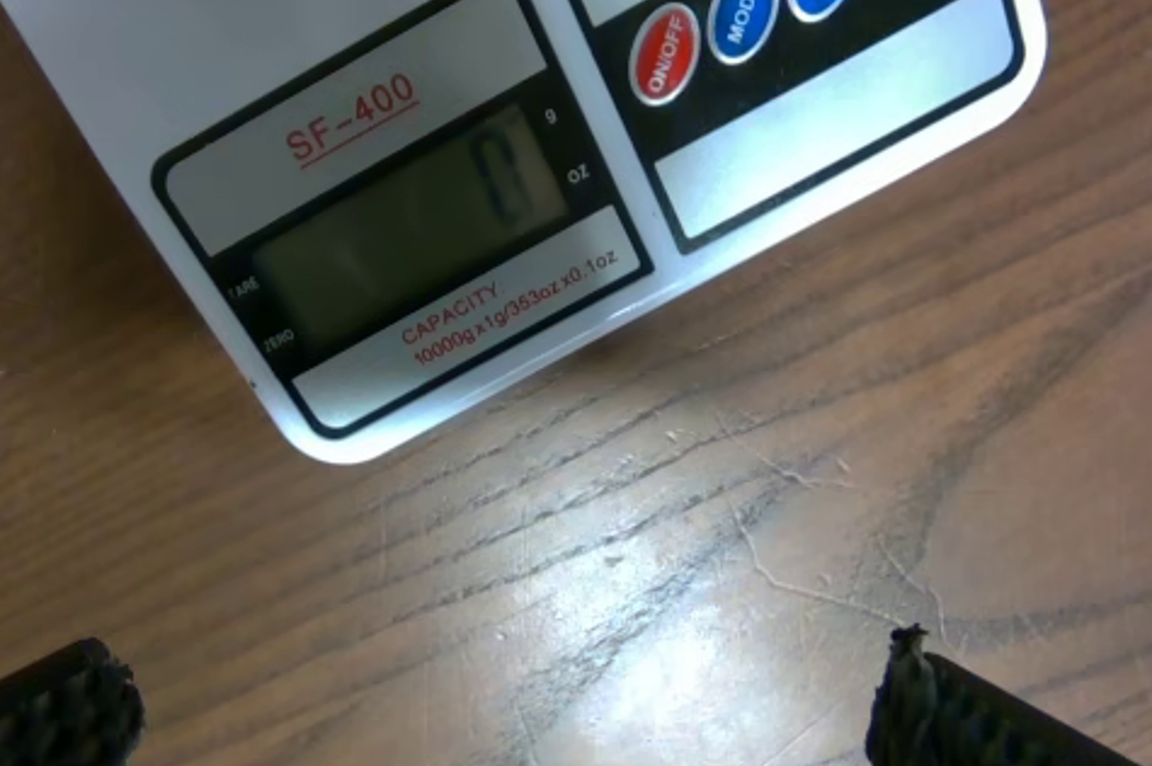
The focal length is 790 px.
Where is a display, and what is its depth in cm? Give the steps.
Location: (398, 238)
Edge pixels: (284, 305), (544, 160)
Span in pixels = sqrt((544 - 284)^2 + (305 - 160)^2) = 298 px
Real span: about 5.1 cm
Depth = focal length * real span / span in pixels = 790 * 5.1 / 298 = 13.5 cm
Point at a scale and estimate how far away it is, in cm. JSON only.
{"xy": [437, 168], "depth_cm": 13.2}
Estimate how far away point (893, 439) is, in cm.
16.7
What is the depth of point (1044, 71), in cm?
15.1
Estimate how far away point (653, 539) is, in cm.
17.0
